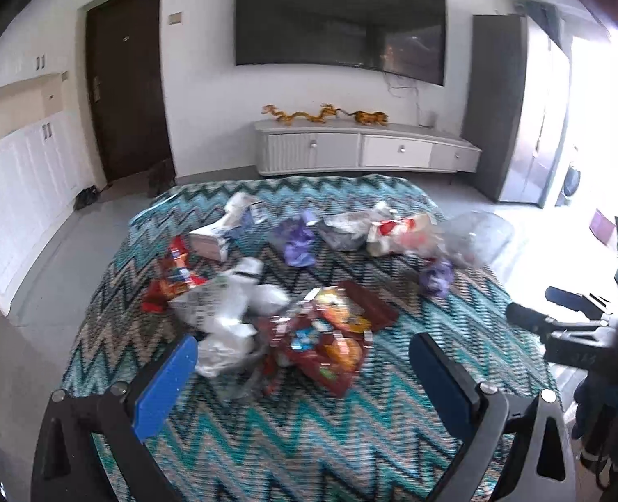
1. closest to cam between point (309, 143) and point (496, 197)?
Point (309, 143) is nearer the lens.
2. Is point (384, 218) in excess of 16 centimetres from the lens? Yes or no?
yes
3. Check whether point (196, 192) lies at a greater depth than point (466, 199). Yes or no?
no
4. Let me know whether point (358, 90) is farther from the camera than 300 centimetres. Yes or no?
no
5. What is the distance between the camera and point (398, 94)?
Its depth is about 157 centimetres.
